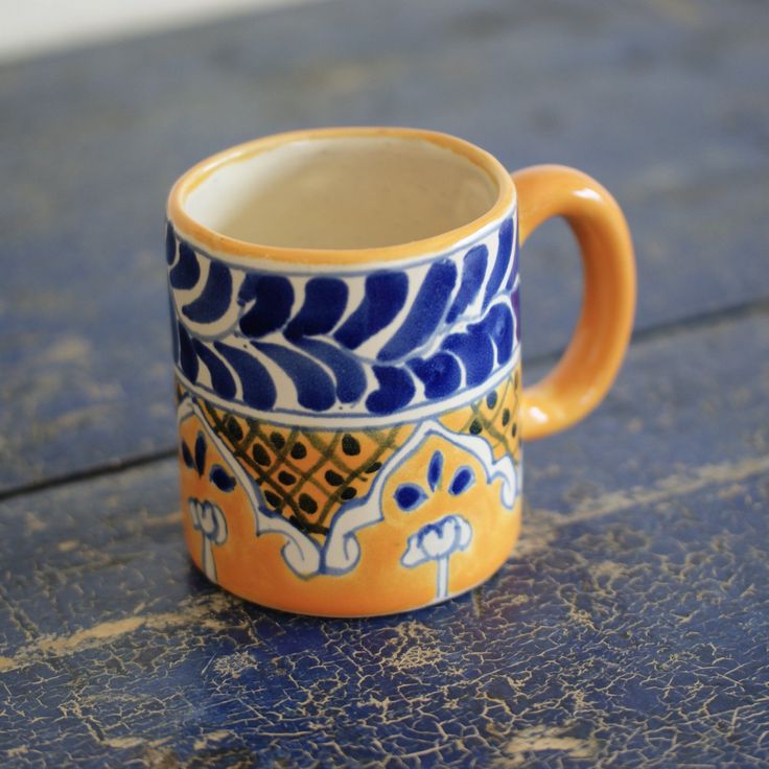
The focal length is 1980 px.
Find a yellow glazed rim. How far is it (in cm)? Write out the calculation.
Location: (334, 255)
Endpoints: (168, 208), (513, 192)
Size in pixels = √((513 − 168)² + (208 − 192)²) = 345 px
Physical size ≈ 8.0 cm
Distance from the camera = focal length × physical size ÷ size in pixels = 1980 × 8.0 ÷ 345 = 45.9 cm
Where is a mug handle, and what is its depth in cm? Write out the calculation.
Location: (597, 299)
Endpoints: (578, 420), (580, 171)
Size in pixels = √((580 − 578)² + (420 − 171)²) = 249 px
Physical size ≈ 6.4 cm
Distance from the camera = focal length × physical size ÷ size in pixels = 1980 × 6.4 ÷ 249 = 50.9 cm
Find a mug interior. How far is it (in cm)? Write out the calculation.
Location: (342, 193)
Endpoints: (182, 203), (498, 187)
Size in pixels = √((498 − 182)² + (203 − 187)²) = 316 px
Physical size ≈ 8.1 cm
Distance from the camera = focal length × physical size ÷ size in pixels = 1980 × 8.1 ÷ 316 = 50.8 cm
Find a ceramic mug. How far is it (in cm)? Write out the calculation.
Location: (371, 362)
Endpoints: (287, 608), (446, 136)
Size in pixels = √((446 − 287)² + (608 − 136)²) = 498 px
Physical size ≈ 11.8 cm
Distance from the camera = focal length × physical size ÷ size in pixels = 1980 × 11.8 ÷ 498 = 46.9 cm
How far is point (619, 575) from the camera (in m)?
0.499
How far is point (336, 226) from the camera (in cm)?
51.9
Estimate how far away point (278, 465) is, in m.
0.462
